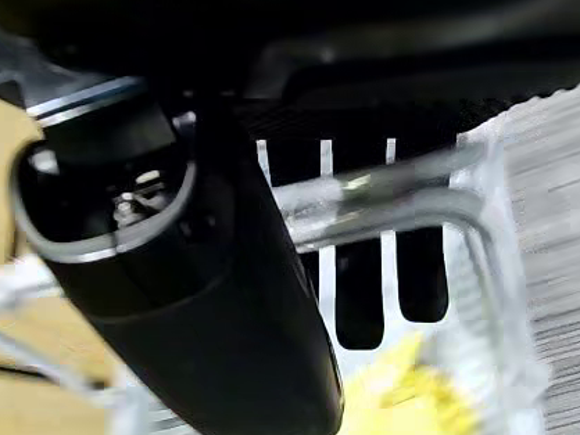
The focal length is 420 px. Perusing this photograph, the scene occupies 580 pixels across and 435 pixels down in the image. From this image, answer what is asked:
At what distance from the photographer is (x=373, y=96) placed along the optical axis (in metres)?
0.059

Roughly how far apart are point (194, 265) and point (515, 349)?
14.9cm

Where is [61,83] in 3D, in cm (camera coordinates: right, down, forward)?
(-2.8, -1.6, 5.6)

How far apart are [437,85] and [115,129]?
0.042 meters

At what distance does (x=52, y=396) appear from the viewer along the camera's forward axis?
21.33 inches

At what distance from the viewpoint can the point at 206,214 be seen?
0.054 meters

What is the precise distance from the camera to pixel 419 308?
0.117m

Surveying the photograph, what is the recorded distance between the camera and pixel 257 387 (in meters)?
0.067

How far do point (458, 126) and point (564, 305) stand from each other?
1.929ft

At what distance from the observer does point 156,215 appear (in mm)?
53

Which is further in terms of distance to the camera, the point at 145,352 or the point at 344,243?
the point at 344,243

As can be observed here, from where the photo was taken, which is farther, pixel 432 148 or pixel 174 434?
pixel 174 434

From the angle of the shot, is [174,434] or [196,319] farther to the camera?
[174,434]

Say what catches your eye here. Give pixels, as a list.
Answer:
- basket (516, 335)
- corn cob (415, 428)

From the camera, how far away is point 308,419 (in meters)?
0.074

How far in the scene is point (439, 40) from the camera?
4.8 cm

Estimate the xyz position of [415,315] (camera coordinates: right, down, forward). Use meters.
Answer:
(0.038, 0.030, 0.123)

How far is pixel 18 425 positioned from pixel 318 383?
0.566 m
